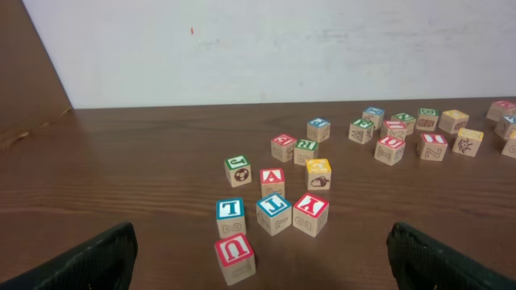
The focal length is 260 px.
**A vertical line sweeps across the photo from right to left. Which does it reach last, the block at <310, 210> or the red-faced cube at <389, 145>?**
the block

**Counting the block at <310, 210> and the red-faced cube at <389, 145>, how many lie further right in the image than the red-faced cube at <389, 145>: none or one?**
none

